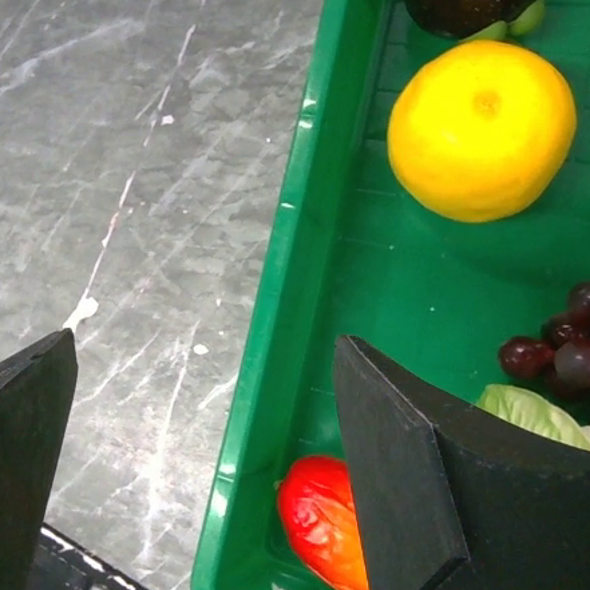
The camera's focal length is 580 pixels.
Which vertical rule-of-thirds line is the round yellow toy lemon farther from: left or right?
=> left
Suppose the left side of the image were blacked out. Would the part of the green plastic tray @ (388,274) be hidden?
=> no
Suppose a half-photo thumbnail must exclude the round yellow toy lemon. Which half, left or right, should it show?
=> left
